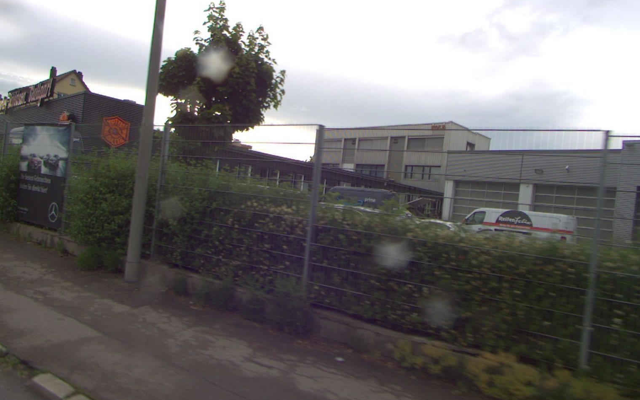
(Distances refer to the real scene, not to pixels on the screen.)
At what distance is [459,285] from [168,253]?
3.84 m

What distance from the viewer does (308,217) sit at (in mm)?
4796

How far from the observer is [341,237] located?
4311mm

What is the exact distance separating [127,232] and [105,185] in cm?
90

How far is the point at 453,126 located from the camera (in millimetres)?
3858

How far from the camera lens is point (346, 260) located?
14.3 ft

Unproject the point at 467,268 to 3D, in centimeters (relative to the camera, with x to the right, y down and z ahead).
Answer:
(131, 59, 376)

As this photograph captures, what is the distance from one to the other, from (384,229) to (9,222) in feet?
24.8

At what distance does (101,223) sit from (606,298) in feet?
20.2

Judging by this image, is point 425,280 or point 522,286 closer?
point 522,286

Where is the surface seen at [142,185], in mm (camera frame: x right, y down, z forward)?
(-2366, -190, 5417)

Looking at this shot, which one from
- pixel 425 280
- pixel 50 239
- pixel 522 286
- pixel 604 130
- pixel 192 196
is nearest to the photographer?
pixel 604 130

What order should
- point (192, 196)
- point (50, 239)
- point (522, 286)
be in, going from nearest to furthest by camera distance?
1. point (522, 286)
2. point (192, 196)
3. point (50, 239)

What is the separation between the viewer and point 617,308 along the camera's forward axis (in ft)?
11.0

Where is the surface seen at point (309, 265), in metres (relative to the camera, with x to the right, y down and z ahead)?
(-0.12, 0.68, 4.51)

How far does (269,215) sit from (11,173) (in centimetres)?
600

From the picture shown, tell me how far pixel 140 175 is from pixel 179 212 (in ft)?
2.37

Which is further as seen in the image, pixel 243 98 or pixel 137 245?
pixel 243 98

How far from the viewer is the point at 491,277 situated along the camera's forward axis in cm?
372

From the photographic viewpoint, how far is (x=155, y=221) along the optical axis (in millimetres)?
5760

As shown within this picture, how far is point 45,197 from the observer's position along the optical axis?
24.0 ft

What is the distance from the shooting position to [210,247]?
524 cm

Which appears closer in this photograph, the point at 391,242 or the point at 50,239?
the point at 391,242
